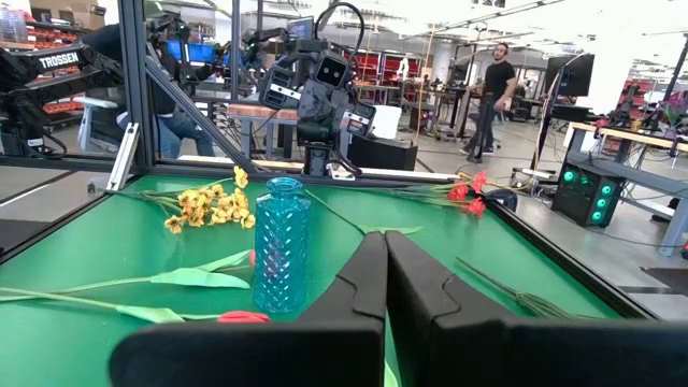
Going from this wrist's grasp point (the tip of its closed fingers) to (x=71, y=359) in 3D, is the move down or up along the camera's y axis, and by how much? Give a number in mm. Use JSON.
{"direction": "down", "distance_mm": 113}

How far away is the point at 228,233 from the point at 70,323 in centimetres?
21.1

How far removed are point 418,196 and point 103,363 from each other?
598mm

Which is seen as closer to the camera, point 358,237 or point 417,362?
point 417,362

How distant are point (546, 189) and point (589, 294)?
142.31 inches

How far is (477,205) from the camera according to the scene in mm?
696

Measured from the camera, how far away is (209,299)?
1.174ft

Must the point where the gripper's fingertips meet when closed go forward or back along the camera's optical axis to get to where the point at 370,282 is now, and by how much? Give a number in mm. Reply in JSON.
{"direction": "back", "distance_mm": 38}

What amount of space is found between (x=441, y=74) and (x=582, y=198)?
2.575 m

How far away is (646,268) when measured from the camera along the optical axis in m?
2.328

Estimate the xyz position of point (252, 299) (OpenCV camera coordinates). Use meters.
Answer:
(-0.094, 0.113, 0.365)

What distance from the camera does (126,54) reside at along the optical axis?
65.6 cm

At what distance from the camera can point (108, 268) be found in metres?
0.385

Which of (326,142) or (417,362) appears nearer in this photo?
(417,362)

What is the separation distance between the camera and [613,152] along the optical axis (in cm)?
317.4

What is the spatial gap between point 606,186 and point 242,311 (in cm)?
340.5

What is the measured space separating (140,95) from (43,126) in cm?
23.3

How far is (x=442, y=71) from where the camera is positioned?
4.815 meters

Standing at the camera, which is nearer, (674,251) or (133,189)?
(133,189)

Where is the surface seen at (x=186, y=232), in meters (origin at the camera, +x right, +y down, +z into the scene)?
(-0.216, 0.057, 0.483)

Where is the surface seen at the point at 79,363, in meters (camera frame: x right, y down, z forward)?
(-0.204, 0.134, 0.268)

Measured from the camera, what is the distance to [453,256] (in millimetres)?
507

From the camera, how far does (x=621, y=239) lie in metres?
2.762

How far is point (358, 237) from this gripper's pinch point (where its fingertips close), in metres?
0.427

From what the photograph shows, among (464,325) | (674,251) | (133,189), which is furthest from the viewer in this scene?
(674,251)

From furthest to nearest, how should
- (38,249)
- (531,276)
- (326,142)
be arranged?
(326,142)
(531,276)
(38,249)

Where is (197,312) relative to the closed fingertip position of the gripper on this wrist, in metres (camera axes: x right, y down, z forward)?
(-0.152, 0.100, 0.231)
